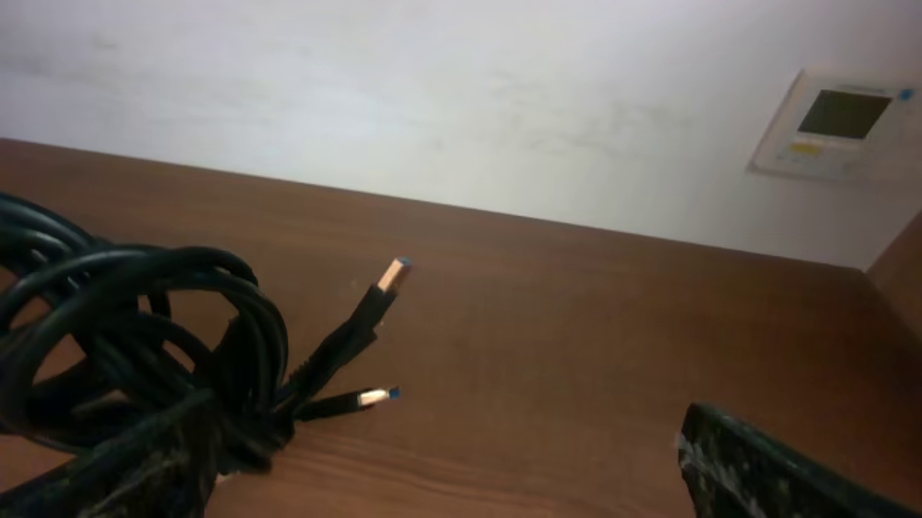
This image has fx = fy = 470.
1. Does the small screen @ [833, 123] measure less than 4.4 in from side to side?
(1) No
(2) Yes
2
